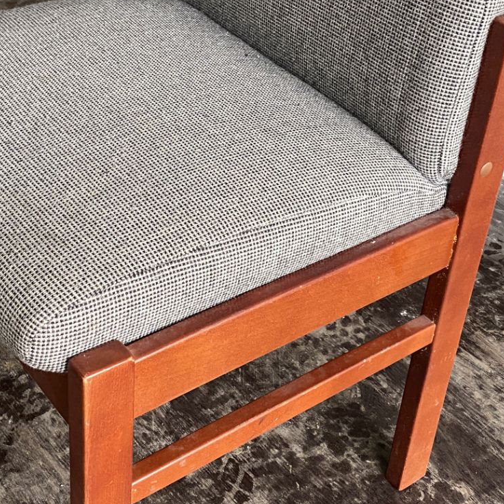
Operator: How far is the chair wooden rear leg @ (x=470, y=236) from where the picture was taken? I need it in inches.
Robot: 56.9 in
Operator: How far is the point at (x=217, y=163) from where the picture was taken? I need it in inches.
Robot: 51.4 in
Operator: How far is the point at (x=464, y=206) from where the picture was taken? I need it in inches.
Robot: 55.6 in
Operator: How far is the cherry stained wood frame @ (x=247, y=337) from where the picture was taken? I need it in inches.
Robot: 50.6 in
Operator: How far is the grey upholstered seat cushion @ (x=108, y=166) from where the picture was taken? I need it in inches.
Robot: 50.8 in
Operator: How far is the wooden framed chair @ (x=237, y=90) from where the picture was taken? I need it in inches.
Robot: 56.3 in
